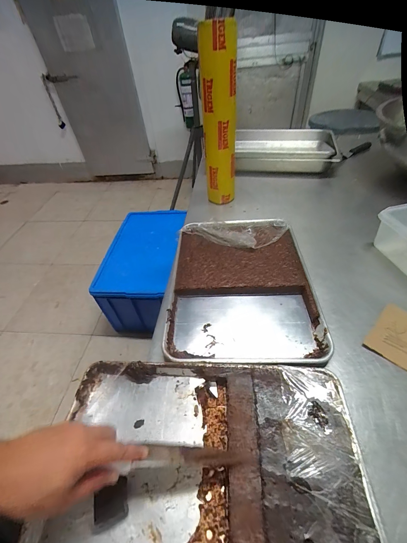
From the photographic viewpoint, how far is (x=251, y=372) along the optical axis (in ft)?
1.43

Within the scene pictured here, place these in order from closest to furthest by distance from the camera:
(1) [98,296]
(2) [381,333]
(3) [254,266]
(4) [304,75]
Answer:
(2) [381,333] → (3) [254,266] → (1) [98,296] → (4) [304,75]

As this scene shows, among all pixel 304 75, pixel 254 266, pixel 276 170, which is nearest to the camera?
pixel 254 266

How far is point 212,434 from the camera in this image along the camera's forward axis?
1.318 ft

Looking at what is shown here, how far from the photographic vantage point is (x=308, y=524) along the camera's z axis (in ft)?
0.99

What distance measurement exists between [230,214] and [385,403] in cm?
63.5

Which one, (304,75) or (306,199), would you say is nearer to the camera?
(306,199)

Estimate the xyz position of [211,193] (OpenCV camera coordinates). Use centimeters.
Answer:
(3.0, -27.9, 88.7)

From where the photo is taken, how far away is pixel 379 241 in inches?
25.31

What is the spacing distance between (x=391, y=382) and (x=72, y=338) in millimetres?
1465

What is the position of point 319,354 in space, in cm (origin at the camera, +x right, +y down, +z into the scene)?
(22.0, 15.7, 46.9)

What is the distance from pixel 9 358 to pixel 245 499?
1591mm

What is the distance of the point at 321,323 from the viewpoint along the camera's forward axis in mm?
506

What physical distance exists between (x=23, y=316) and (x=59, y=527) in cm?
152.4

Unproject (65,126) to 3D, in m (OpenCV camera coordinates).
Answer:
(-1.202, -1.256, 2.161)

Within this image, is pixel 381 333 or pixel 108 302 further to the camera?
pixel 108 302

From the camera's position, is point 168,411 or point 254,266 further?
point 254,266

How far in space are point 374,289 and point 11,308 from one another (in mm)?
1936

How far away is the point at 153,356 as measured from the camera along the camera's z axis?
1.655 feet

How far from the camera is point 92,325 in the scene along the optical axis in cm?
146.4

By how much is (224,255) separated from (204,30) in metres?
0.54

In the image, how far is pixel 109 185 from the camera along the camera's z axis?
251.7 cm

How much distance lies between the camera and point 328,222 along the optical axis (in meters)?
0.81
